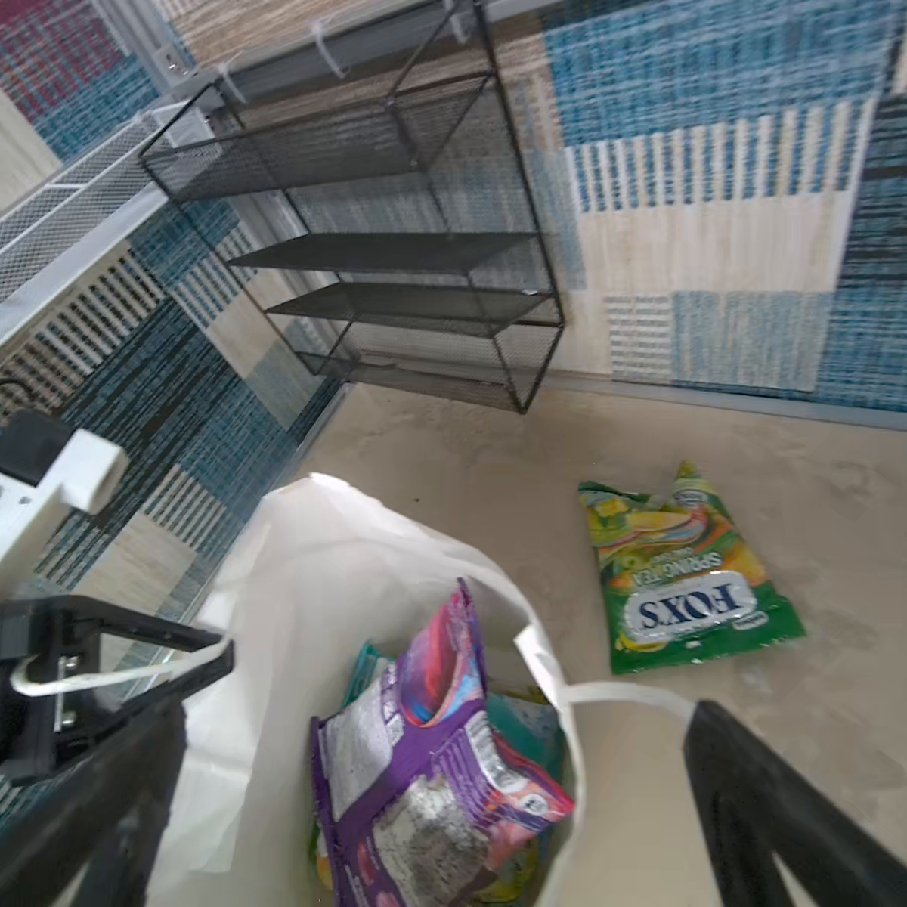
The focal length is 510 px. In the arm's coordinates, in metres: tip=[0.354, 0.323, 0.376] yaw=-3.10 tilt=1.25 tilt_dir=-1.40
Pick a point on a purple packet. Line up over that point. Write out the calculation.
Purple packet: at (430, 801)
Spot straight below the gripper: (628, 898)
Error right in the picture ≈ -0.071 m
Error up in the picture ≈ 0.027 m
Picture right, in the arm's axes = (cos(yaw), sin(yaw)) = (cos(-3.10), sin(-3.10)) = (-0.999, -0.042)
Picture up, in the arm's axes = (-sin(yaw), cos(yaw)) = (0.042, -0.999)
Move = error right × picture right + error up × picture up = -0.071 × (-0.999, -0.042) + 0.027 × (0.042, -0.999) = (0.072, -0.024) m
Target = tip + move = (0.354, 0.323) + (0.072, -0.024) = (0.426, 0.299) m
Length of the move = √(0.072² + (-0.024)²) = 0.076 m
Lined up already (within 0.02 m)? 0.076 ≥ 0.02, so no
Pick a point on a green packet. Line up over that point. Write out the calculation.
Green packet: at (697, 606)
Spot straight below the gripper: (628, 898)
Error right in the picture ≈ 0.098 m
Error up in the picture ≈ 0.160 m
Picture right, in the arm's axes = (cos(yaw), sin(yaw)) = (cos(-3.10), sin(-3.10)) = (-0.999, -0.042)
Picture up, in the arm's axes = (-sin(yaw), cos(yaw)) = (0.042, -0.999)
Move = error right × picture right + error up × picture up = 0.098 × (-0.999, -0.042) + 0.160 × (0.042, -0.999) = (-0.091, -0.164) m
Target = tip + move = (0.354, 0.323) + (-0.091, -0.164) = (0.263, 0.159) m
Length of the move = √((-0.091)² + (-0.164)²) = 0.188 m
Lined up already (within 0.02 m)? 0.188 ≥ 0.02, so no
